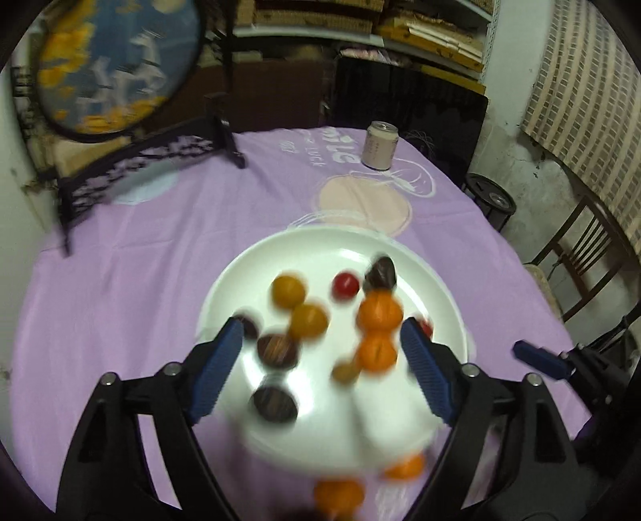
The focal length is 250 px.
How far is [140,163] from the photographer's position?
336 millimetres

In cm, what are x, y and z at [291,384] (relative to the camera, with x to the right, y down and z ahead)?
(-2.6, 11.4, 19.4)

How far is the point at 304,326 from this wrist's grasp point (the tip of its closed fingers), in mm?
82

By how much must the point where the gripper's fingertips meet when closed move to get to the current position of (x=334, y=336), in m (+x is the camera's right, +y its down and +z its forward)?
(0.014, 0.045, 0.100)

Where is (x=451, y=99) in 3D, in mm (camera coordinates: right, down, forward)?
(698, -823, 983)

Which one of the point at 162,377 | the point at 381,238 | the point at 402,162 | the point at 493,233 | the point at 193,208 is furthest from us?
the point at 402,162

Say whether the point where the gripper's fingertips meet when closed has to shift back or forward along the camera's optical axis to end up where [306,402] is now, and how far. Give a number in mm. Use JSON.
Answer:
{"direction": "forward", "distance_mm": 54}

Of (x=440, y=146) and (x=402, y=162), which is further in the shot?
(x=440, y=146)

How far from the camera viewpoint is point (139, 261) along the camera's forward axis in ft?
0.855

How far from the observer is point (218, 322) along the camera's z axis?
20.2cm

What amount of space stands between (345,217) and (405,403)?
0.257 m

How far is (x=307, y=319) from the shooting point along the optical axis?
0.678 ft

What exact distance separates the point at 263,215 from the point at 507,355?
385 millimetres

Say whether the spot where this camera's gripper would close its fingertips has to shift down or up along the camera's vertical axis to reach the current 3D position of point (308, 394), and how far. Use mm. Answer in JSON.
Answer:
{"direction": "down", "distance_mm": 88}

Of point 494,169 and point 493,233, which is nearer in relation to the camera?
point 493,233

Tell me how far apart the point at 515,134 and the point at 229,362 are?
5.520ft

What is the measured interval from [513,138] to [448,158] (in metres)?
0.480

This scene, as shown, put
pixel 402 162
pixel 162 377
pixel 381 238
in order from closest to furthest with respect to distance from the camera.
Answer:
pixel 162 377 → pixel 381 238 → pixel 402 162

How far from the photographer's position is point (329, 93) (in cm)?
94.6

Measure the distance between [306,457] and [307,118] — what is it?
117.4 centimetres

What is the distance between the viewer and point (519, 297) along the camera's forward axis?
28.1 cm

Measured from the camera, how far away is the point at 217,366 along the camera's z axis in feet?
0.269

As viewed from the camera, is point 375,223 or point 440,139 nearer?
point 375,223

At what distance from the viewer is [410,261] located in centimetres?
27.3

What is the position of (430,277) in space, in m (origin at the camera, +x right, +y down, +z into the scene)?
(0.125, 0.027, 0.259)

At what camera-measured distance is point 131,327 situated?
7.89 inches

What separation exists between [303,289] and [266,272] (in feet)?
0.172
